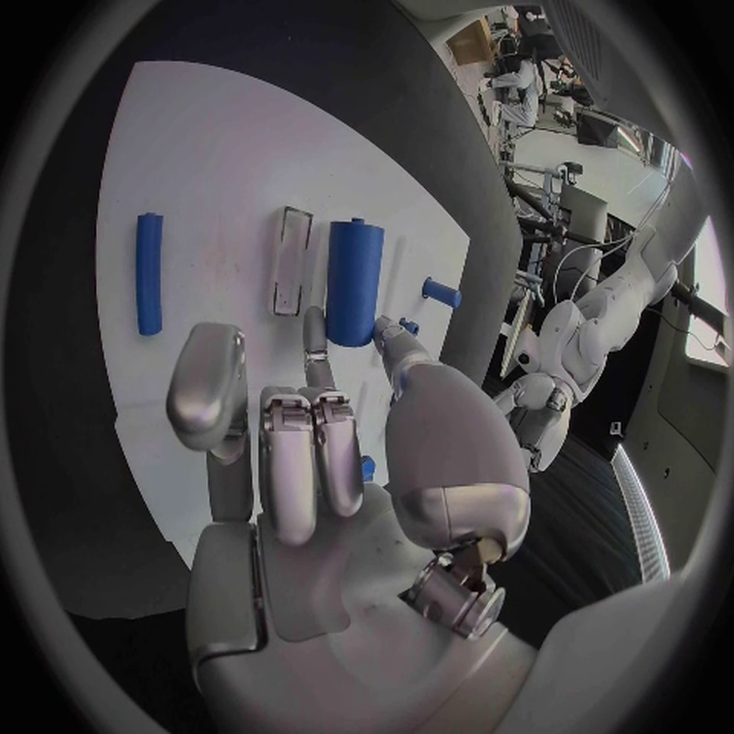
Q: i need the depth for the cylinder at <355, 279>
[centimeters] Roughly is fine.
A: 11 centimeters.
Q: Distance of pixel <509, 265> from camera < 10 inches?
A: No.
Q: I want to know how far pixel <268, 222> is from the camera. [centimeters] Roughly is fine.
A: 11 centimeters.
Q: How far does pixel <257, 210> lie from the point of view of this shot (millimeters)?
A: 103 millimeters.
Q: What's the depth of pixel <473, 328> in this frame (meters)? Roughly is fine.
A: 0.40 meters.
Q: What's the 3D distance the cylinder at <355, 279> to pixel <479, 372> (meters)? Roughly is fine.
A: 0.57 meters.
